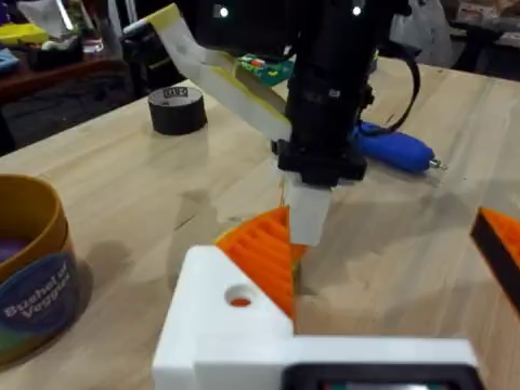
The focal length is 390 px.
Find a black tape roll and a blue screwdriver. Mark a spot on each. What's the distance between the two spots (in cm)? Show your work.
Black tape roll: at (177, 102), depth ≈ 61.3 cm
Blue screwdriver: at (400, 151), depth ≈ 52.3 cm
Offset across the image ≈ 33.3 cm
Depth offset = 61.3 - 52.3 = 9.0 cm
Distance = √(offset across the image² + depth offset²) = √(33.3² + 9.0²) = 34.5 cm
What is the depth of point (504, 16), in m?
1.61
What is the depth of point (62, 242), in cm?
30.4
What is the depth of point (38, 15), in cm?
142.9
